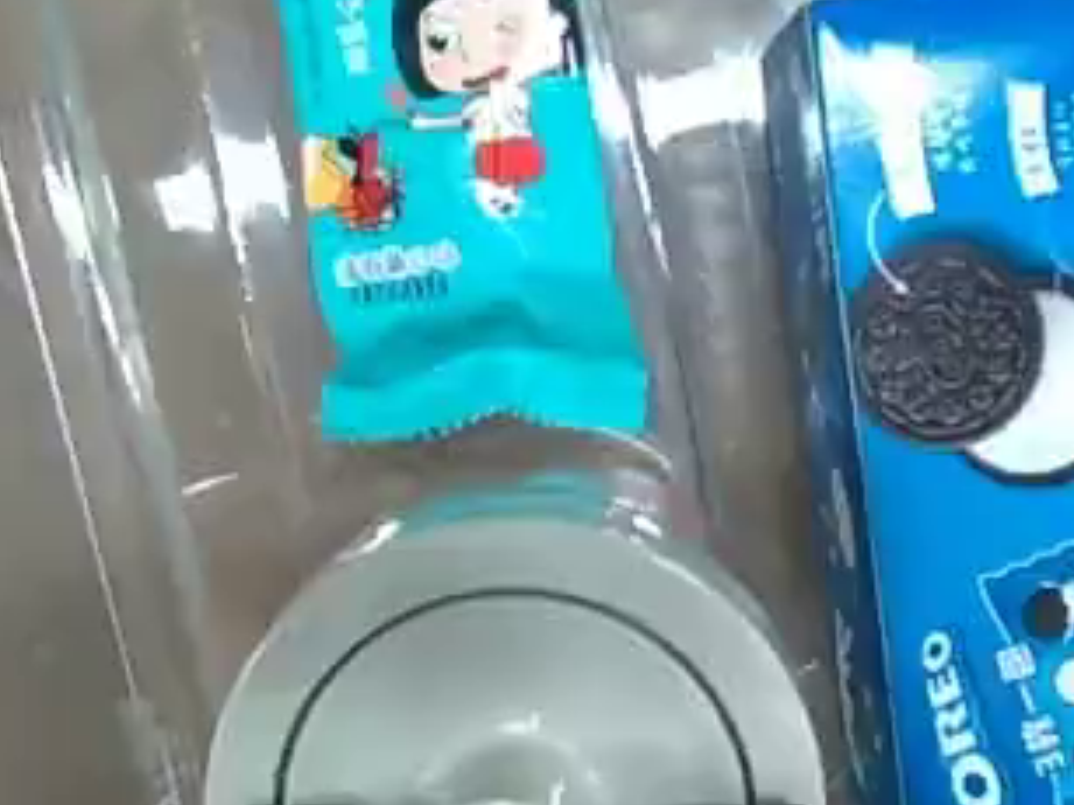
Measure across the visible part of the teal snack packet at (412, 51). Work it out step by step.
True size ≈ 4.4 cm
Opposite edges: (292, 64), (581, 35)
Apparent size = √((581 - 292)² + (64 - 35)²) = 290 px
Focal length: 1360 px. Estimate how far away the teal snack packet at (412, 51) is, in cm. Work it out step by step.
Distance = focal length × true size / apparent size = 1360 × 4.4 / 290 = 20.6 cm
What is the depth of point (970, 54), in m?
0.252
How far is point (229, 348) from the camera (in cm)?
33.5
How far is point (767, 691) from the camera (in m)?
0.171
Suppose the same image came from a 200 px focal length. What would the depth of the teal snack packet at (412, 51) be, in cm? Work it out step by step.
Distance = focal length × true size / apparent size = 200 × 4.4 / 290 = 3.0 cm
